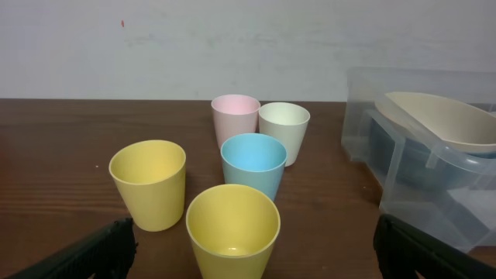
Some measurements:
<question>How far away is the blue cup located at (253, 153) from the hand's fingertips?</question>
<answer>approx. 227mm</answer>
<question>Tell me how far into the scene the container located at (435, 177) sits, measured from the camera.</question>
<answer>approx. 231mm</answer>
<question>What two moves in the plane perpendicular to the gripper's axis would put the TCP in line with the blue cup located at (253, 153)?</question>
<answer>5mm to the right, then 85mm down</answer>
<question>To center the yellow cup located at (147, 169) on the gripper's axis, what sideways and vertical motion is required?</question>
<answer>120mm to the left, then 88mm down</answer>
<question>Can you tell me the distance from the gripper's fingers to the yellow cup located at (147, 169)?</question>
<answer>approx. 231mm</answer>
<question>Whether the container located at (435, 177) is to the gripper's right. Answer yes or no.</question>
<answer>yes</answer>
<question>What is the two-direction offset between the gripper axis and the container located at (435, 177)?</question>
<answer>172mm to the right, then 60mm down</answer>
